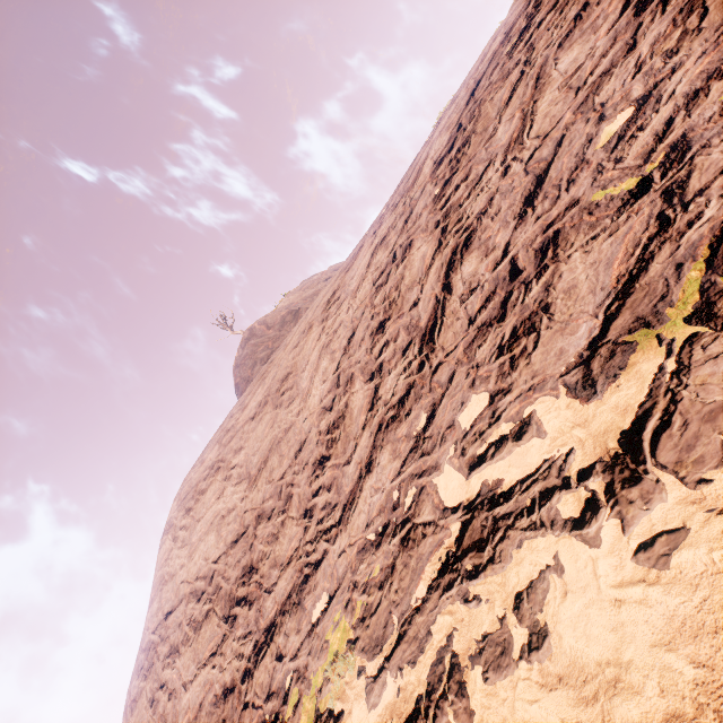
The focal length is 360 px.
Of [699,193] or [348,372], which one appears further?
[348,372]

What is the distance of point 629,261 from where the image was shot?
2.68 metres

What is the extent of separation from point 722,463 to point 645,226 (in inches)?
78.8

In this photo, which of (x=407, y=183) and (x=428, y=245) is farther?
(x=407, y=183)

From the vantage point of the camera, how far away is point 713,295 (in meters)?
1.92

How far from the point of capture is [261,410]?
12242 mm

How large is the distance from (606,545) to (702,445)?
612 millimetres

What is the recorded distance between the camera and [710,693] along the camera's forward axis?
1109 millimetres

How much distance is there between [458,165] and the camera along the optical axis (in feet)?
22.5

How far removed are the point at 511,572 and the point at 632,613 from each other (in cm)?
79

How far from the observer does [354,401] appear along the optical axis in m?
7.22

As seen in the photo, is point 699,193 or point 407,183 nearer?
point 699,193

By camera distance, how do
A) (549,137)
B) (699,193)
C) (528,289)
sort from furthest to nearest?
(549,137), (528,289), (699,193)

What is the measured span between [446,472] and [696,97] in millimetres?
3674

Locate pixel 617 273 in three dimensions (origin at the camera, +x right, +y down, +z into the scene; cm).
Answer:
(194, -66, 274)

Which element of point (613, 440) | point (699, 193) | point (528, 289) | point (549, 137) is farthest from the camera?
point (549, 137)

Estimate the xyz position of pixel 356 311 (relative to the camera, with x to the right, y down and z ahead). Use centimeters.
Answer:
(-12, -122, 880)

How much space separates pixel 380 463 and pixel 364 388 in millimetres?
1906

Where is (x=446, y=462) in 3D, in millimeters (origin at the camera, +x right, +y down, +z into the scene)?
(881, 1044, 3732)

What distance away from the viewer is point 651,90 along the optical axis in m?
3.21

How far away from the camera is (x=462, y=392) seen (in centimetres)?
410

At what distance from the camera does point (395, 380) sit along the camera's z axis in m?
5.99

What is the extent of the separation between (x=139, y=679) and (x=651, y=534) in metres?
12.9
